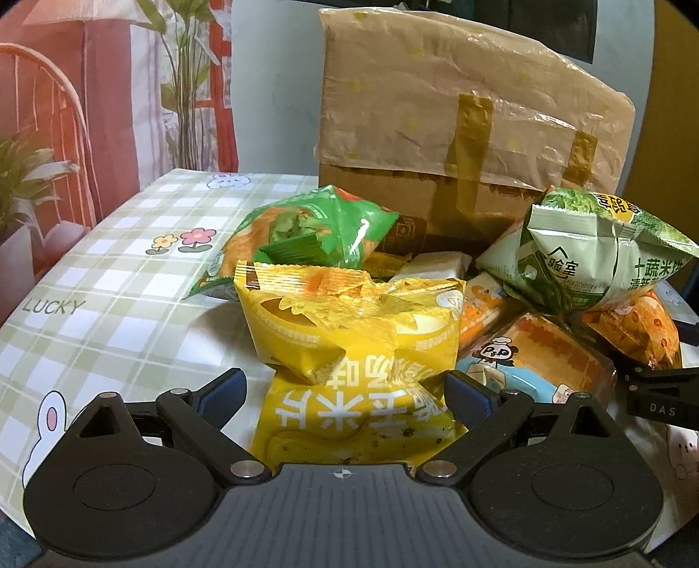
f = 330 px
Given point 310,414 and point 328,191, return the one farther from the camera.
My answer is point 328,191.
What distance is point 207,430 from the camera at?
It's 72 millimetres away.
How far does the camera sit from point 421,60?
Point 421,60 sits about 191 millimetres away.
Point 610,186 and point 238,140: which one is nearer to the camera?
point 610,186
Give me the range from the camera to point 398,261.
I'd say 284 millimetres.
